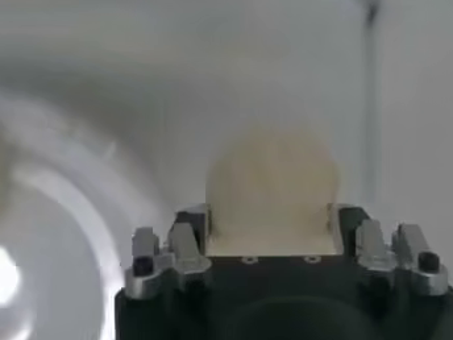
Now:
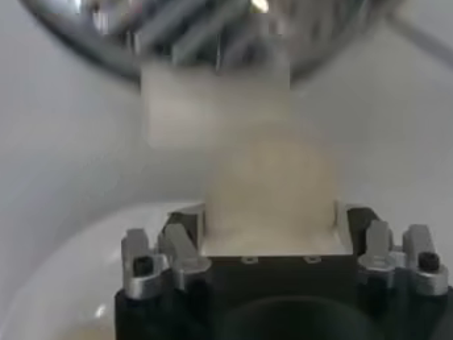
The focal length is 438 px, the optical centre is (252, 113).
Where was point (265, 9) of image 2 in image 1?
out of view
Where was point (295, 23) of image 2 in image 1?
out of view
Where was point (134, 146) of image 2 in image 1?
out of view
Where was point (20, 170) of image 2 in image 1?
out of view
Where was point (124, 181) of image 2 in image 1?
out of view
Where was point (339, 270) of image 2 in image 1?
on the gripper
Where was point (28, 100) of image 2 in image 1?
out of view
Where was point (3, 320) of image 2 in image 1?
out of view
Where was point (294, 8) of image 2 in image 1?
out of view
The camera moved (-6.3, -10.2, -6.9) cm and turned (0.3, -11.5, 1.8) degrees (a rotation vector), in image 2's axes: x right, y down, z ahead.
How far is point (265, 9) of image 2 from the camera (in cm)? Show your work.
Match in image 1: out of view, so can't triangulate
Estimated depth: about 31.8 cm
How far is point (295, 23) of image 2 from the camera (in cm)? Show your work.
Match in image 1: out of view, so can't triangulate
Estimated depth: about 32.1 cm
